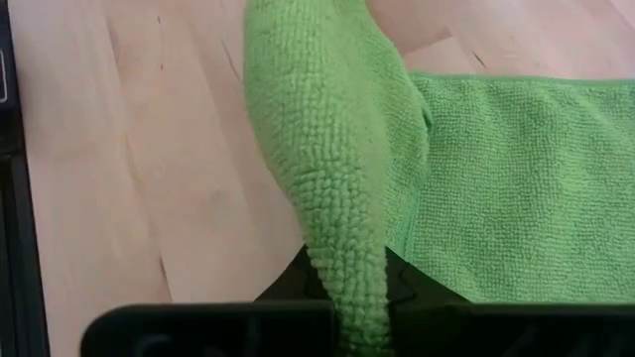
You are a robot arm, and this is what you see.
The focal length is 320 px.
Depth reading at the spot at (404, 256)? (Unit: millimeters) Just the number.
Answer:
134
What is the depth value of the spot at (35, 193)? (Unit: millimeters) Just the number.
Answer:
162
Which is at less depth: the spot at (472, 142) or the spot at (27, 109)?
Answer:
spot at (472, 142)
